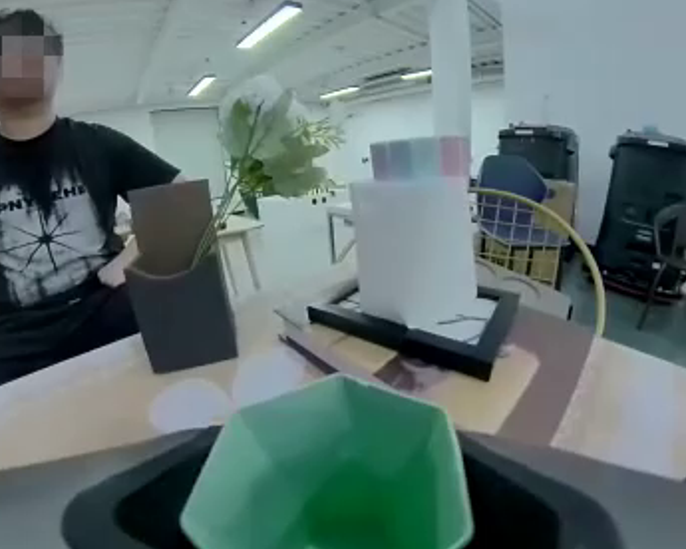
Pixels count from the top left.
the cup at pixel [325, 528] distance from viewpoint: 11 centimetres.
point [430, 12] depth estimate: 188 centimetres.
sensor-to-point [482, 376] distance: 17 centimetres.
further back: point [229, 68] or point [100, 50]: Point [229, 68].
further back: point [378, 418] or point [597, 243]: Point [597, 243].
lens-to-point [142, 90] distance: 353 centimetres.
